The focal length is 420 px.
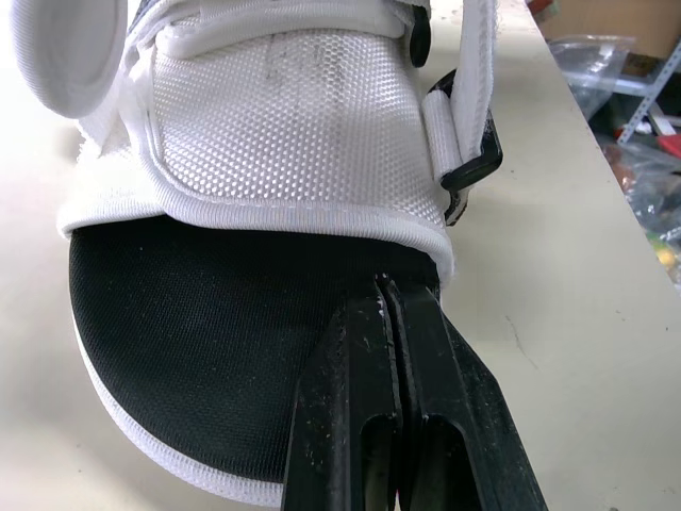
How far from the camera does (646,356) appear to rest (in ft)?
0.396

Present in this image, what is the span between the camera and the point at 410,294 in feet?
0.246

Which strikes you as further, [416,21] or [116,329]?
[416,21]

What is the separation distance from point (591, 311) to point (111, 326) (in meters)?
0.135

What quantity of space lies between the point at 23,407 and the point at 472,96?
0.125m

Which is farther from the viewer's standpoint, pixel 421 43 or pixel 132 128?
pixel 421 43

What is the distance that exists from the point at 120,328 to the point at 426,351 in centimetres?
6.7

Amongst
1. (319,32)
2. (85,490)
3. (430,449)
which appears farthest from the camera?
(319,32)

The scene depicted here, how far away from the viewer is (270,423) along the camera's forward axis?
8.0 centimetres

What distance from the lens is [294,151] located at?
8.8 cm

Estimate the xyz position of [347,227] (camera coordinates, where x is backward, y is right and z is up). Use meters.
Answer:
(-0.083, 0.001, 0.006)

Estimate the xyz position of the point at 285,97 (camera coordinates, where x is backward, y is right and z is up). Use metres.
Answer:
(-0.096, -0.013, 0.037)

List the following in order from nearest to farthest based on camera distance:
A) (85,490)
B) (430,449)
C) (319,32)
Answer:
(430,449)
(85,490)
(319,32)

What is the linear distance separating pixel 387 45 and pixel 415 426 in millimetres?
96

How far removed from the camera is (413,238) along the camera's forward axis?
8.9cm

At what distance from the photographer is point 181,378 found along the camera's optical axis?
8.5 cm

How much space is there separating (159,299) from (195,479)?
0.124 ft

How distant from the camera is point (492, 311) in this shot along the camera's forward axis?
0.125 metres

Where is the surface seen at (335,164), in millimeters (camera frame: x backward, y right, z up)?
(-87, -1, 19)

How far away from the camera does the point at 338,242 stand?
0.311ft

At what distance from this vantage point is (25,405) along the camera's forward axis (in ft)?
0.318

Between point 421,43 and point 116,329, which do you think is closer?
point 116,329

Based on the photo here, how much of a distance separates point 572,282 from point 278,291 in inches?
3.99
